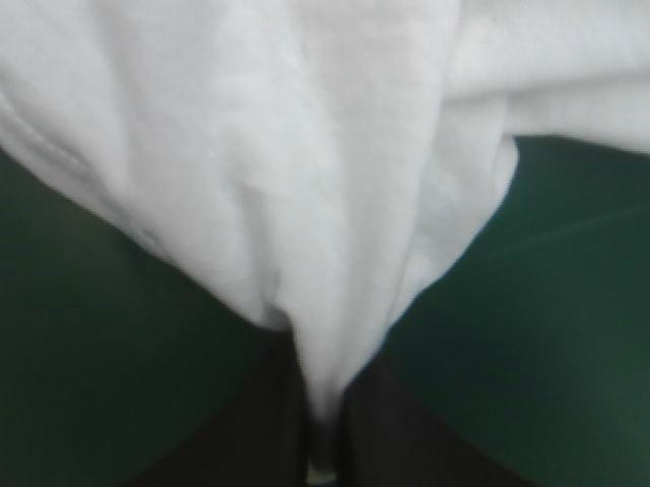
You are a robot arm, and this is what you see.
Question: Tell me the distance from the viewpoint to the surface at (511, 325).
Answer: The surface at (511, 325) sits about 11.4 cm away.

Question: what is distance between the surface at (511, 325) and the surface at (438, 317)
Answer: roughly 1.6 cm

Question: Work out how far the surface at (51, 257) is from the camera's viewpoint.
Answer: Roughly 11.5 cm.

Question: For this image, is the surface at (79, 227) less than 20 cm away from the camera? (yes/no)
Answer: yes

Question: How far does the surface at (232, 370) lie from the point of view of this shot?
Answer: The surface at (232, 370) sits about 12.3 cm away.

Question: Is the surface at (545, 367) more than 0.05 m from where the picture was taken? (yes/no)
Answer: yes

